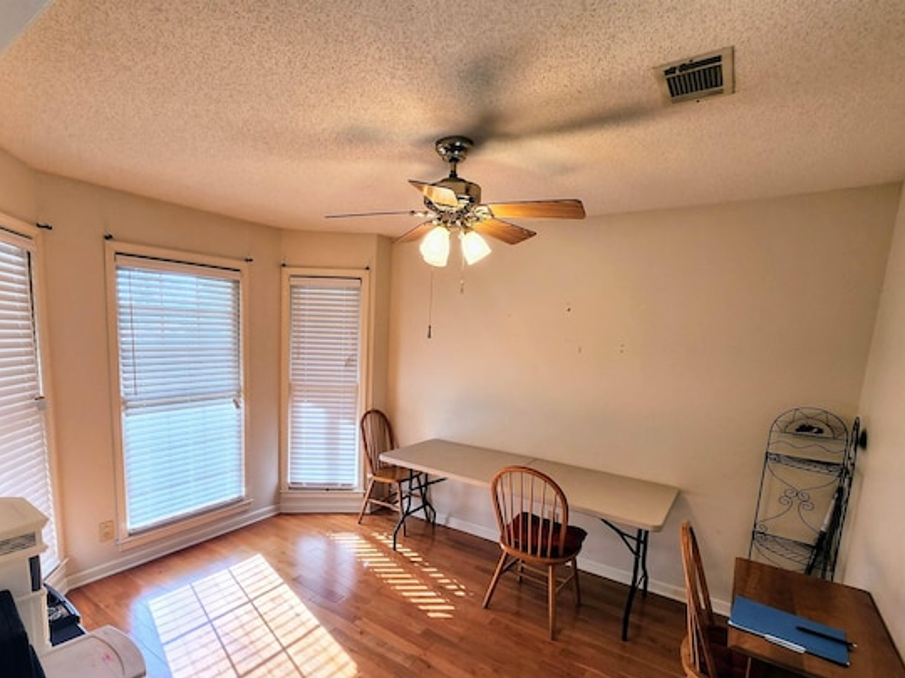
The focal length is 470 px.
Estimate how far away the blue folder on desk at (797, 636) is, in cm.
154.5
